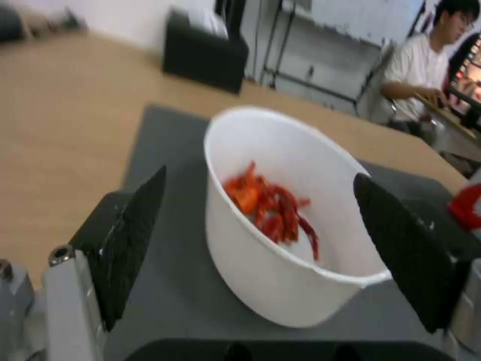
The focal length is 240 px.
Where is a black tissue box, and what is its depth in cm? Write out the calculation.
Location: (198, 55)
Endpoints: (165, 39), (245, 63)
Size in the image = √((245 − 165)² + (63 − 39)²) = 84 px
Actual size ≈ 19.5 cm
Distance from the camera = focal length × actual size ÷ size in the image = 240 × 19.5 ÷ 84 = 55.7 cm
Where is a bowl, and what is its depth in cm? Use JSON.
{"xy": [294, 291], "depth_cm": 22.2}
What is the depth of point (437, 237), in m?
0.077
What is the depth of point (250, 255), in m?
0.220
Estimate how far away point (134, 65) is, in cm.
58.4
